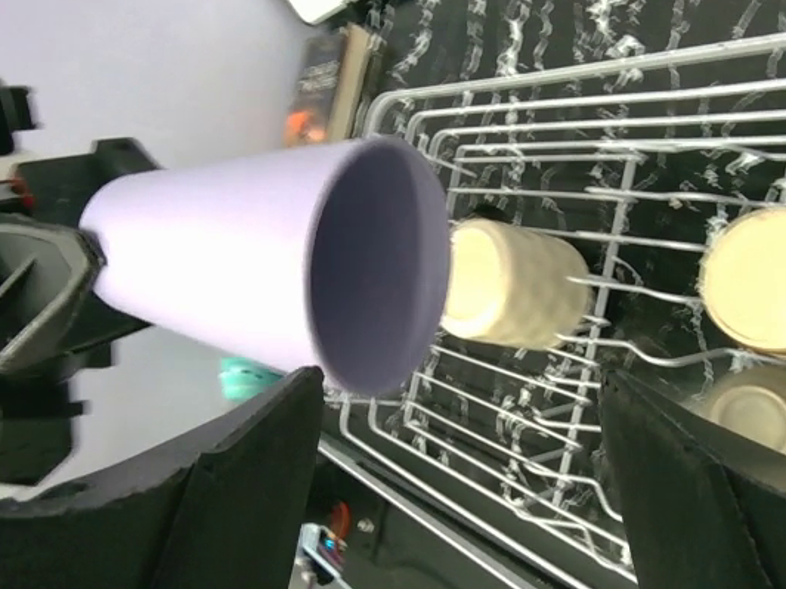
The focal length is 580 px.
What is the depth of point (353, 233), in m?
0.224
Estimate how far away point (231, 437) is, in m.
0.096
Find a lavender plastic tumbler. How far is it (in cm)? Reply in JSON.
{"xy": [296, 257], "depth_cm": 16.1}
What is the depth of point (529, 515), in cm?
46.1
